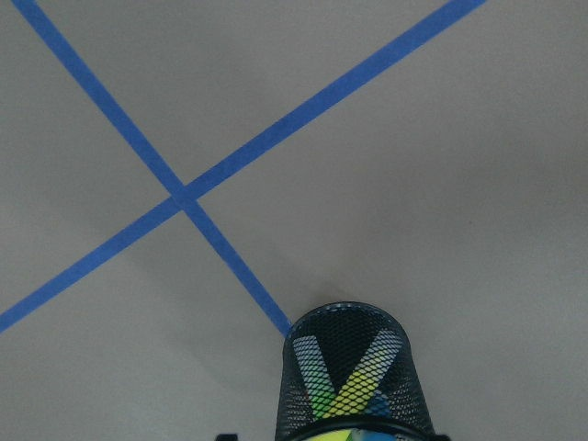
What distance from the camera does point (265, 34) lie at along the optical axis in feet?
0.690

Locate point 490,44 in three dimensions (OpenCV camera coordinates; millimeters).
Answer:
(95, -85, 206)

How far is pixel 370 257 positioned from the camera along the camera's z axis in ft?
0.819

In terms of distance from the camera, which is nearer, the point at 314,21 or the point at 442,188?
the point at 314,21

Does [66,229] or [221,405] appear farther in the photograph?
[221,405]

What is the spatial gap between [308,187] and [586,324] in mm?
190

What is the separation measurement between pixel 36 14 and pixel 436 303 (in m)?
0.270

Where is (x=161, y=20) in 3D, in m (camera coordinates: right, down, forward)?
(-0.066, -0.099, 0.211)

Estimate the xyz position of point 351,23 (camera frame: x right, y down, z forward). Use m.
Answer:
(0.028, -0.095, 0.206)

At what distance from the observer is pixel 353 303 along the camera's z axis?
259mm

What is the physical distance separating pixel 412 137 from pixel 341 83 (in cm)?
4.7

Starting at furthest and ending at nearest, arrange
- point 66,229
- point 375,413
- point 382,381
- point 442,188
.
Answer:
point 66,229 → point 442,188 → point 382,381 → point 375,413

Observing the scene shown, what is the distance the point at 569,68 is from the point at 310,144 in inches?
5.22

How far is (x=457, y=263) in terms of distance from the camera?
0.813 feet

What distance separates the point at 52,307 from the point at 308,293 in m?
0.167

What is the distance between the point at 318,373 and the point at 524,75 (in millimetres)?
181

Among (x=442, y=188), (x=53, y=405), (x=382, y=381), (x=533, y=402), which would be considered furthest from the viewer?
(x=53, y=405)

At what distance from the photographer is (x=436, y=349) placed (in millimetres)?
270

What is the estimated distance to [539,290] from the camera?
251 mm

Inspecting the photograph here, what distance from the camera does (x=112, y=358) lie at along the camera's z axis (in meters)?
0.287

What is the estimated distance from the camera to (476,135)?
0.222 metres

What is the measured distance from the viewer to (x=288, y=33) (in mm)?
210

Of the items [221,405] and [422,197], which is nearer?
[422,197]
